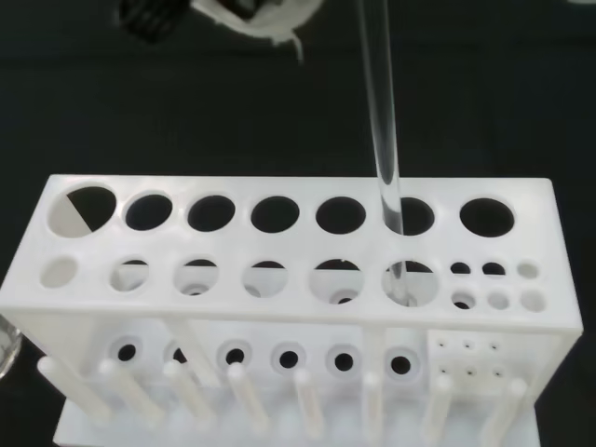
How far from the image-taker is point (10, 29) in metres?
0.50

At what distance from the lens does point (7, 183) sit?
39.3cm

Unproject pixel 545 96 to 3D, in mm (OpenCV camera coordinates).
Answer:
(168, -88, 395)

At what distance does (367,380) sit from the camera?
216 millimetres

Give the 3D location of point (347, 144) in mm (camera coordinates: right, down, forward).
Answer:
(32, -54, 386)

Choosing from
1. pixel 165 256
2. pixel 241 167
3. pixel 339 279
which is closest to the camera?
pixel 165 256

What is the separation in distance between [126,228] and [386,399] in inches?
5.72

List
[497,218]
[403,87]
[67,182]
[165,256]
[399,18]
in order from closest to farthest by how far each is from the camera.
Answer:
[165,256], [67,182], [497,218], [403,87], [399,18]

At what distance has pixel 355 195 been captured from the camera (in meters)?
0.25

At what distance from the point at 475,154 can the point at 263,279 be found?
0.16 meters

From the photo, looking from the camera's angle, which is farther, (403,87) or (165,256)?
(403,87)

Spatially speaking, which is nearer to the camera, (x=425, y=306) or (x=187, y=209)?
(x=425, y=306)

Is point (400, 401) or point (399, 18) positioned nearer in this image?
point (400, 401)

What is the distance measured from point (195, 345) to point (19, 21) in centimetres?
40.3

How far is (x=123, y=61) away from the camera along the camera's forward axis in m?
0.46

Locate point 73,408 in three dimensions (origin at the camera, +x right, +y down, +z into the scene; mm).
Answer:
(-114, 92, 288)

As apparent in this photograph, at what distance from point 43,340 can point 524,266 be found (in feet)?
0.68

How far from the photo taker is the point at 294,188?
0.826 feet

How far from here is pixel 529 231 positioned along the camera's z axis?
226 mm

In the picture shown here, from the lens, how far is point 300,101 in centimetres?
41.6

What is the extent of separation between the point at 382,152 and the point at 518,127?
0.727ft

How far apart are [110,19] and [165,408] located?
35.8cm

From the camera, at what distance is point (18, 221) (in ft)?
1.23
